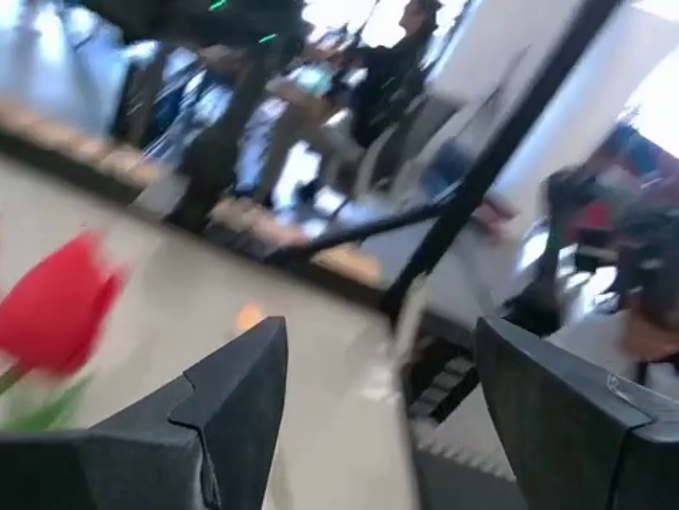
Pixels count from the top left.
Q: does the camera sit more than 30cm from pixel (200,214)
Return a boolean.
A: true
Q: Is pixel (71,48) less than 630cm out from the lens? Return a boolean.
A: true
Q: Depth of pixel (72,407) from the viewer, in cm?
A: 41.7
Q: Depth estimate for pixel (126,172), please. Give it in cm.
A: 77.2
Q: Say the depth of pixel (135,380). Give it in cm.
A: 47.2
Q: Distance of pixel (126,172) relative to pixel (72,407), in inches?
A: 18.3
